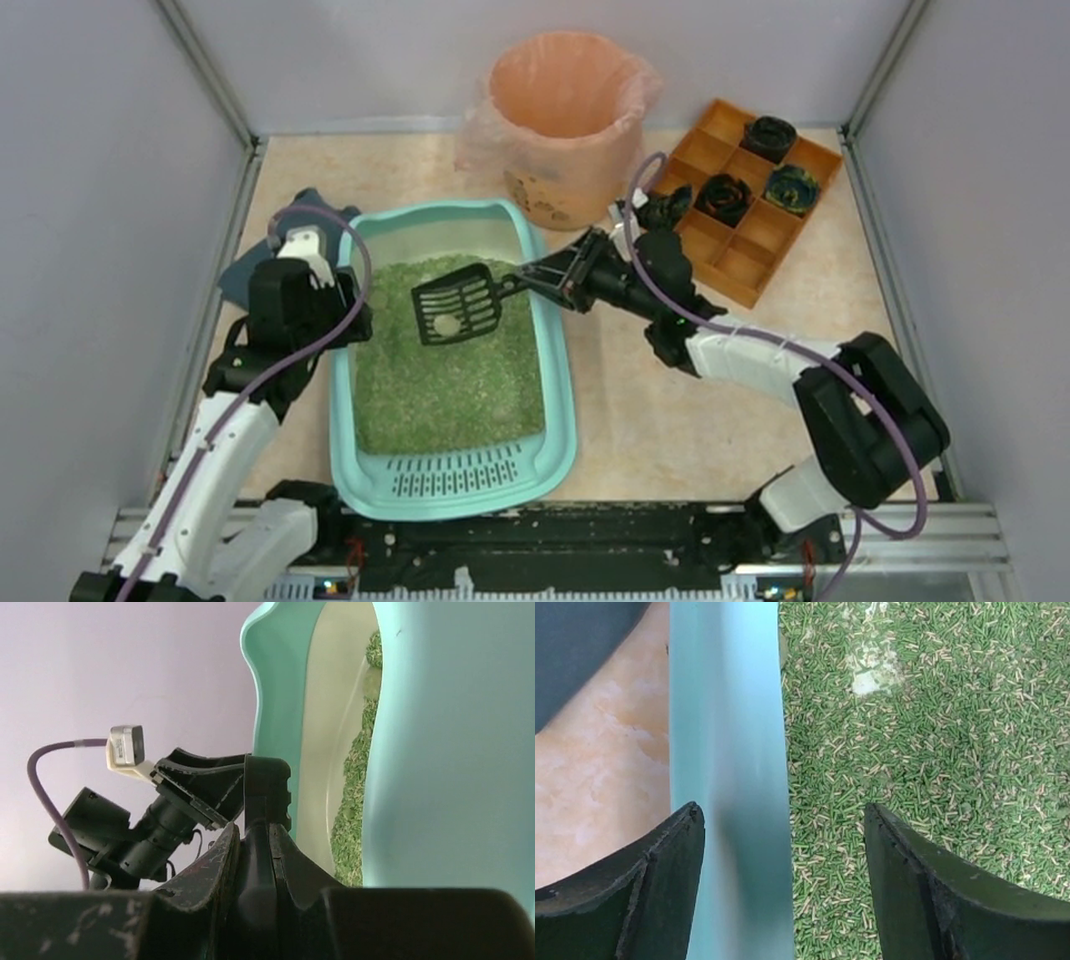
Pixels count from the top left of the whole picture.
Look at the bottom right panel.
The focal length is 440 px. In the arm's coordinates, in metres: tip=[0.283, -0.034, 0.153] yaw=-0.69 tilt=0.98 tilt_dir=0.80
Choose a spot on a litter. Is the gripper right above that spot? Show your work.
Litter: pixel (942, 714)
Going straight down, the gripper lands at: (784, 814)
Error right in the picture ≈ 0.118 m
Error up in the picture ≈ 0.063 m
Picture right, in the arm's axes = (cos(yaw), sin(yaw)) = (cos(-0.69), sin(-0.69)) = (0.771, -0.637)
Picture up, in the arm's axes = (-sin(yaw), cos(yaw)) = (0.637, 0.771)
Move = error right * picture right + error up * picture up = 0.118 * (0.771, -0.637) + 0.063 * (0.637, 0.771) = (0.131, -0.027) m
New position = tip + move = (0.283, -0.034) + (0.131, -0.027) = (0.414, -0.061) m
Length of the move = sqrt(0.131^2 + (-0.027)^2) = 0.134 m
Lined up (within 0.02 m)? 0.134 >= 0.02, so no
